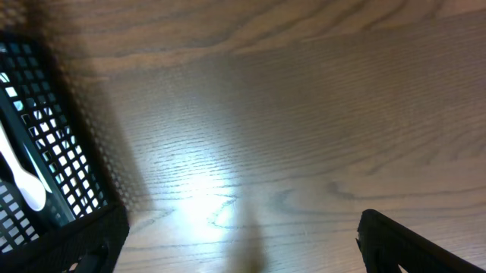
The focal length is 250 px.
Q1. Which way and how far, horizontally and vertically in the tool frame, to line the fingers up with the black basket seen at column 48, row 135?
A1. Left: 0.185 m, down: 0.025 m.

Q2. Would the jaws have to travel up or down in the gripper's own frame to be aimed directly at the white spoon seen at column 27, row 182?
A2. Down.

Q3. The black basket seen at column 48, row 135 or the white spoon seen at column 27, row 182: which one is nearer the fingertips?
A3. The black basket.

